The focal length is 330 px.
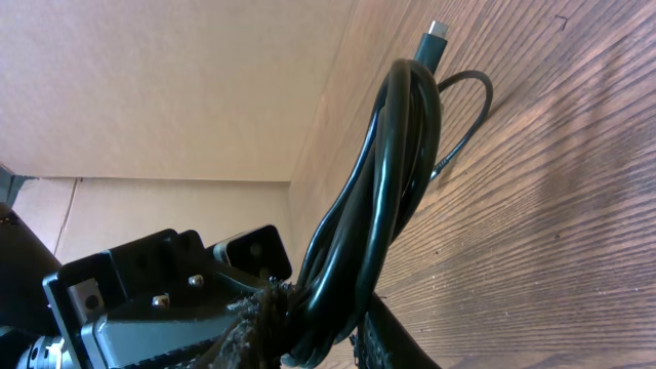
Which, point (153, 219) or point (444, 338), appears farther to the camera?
point (153, 219)

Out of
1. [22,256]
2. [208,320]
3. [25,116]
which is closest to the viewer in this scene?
[208,320]

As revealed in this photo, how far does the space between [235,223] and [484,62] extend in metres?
0.95

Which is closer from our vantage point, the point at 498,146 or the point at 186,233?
the point at 186,233

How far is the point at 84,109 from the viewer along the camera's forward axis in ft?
2.30

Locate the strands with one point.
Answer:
[384,185]

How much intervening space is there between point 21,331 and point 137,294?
79 millimetres

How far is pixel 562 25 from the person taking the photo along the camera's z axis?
219mm

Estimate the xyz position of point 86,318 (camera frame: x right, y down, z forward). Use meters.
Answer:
(-0.104, 0.059, 0.143)

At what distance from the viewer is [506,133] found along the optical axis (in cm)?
26.4

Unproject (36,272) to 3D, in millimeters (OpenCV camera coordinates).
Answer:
(-161, 50, 183)

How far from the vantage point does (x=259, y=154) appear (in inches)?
37.45

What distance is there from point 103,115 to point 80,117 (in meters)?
0.05

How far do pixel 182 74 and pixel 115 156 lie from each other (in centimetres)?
37.8

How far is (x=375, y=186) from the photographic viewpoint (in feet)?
0.26

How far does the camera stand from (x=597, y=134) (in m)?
0.20

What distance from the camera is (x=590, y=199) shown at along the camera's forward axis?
0.669ft

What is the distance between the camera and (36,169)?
2.880ft
